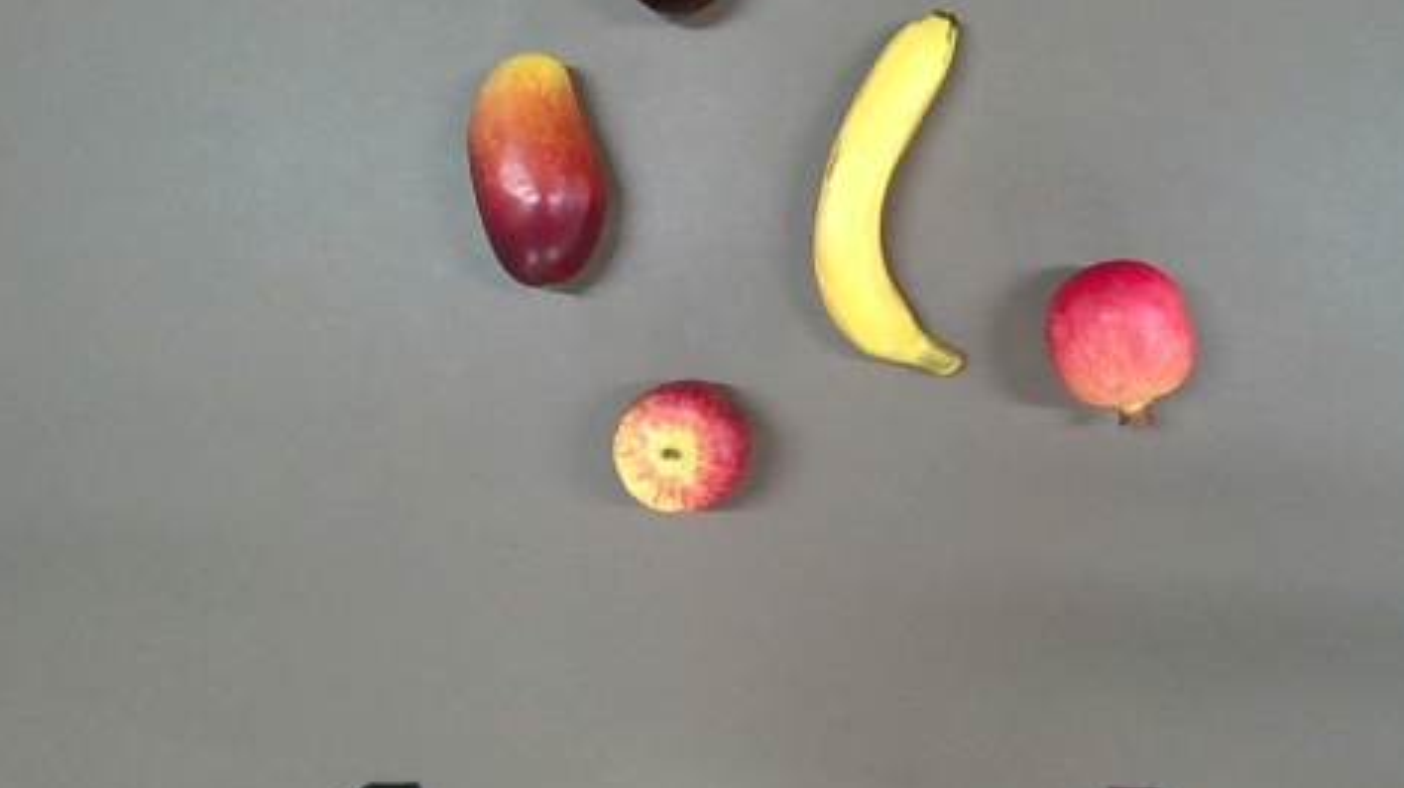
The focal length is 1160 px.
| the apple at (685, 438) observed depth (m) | 0.59 |
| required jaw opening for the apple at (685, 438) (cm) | 7 |
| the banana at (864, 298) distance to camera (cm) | 61 |
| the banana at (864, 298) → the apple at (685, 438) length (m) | 0.12 |
